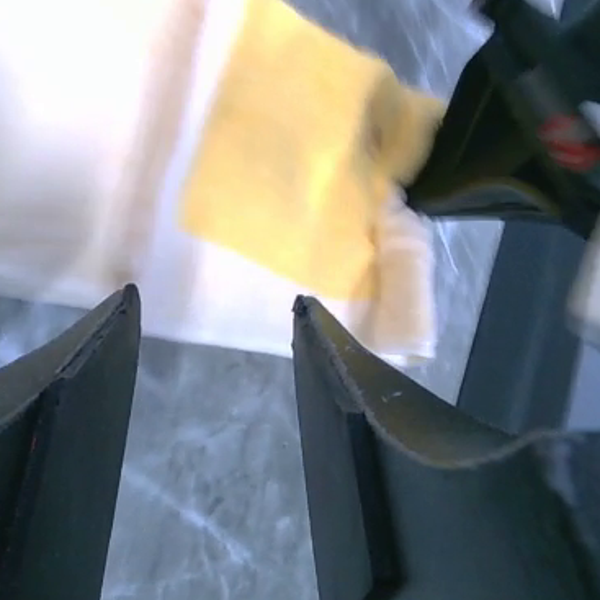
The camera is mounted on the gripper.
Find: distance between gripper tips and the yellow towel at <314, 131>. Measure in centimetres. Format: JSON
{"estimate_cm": 12.5}
